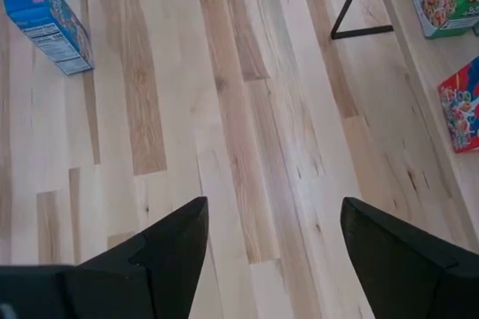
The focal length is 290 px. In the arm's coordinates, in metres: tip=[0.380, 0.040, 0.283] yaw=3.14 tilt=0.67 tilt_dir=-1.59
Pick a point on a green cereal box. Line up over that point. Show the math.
Green cereal box: pixel (448, 17)
Where the gripper would land: (255, 240)
Error right in the picture: about 0.177 m
Error up in the picture: about 0.196 m
Picture right, in the arm's axes = (cos(yaw), sin(yaw)) = (cos(3.14), sin(3.14)) = (-1.000, 0.002)
Picture up, in the arm's axes = (-sin(yaw), cos(yaw)) = (-0.002, -1.000)
Move = error right * picture right + error up * picture up = 0.177 * (-1.000, 0.002) + 0.196 * (-0.002, -1.000) = (-0.177, -0.196) m
Goal = tip + move = (0.380, 0.040) + (-0.177, -0.196) = (0.203, -0.156) m
Length of the move = sqrt((-0.177)^2 + (-0.196)^2) = 0.264 m
Lined up to begin with (within 0.02 m)? 0.264 >= 0.02, so no
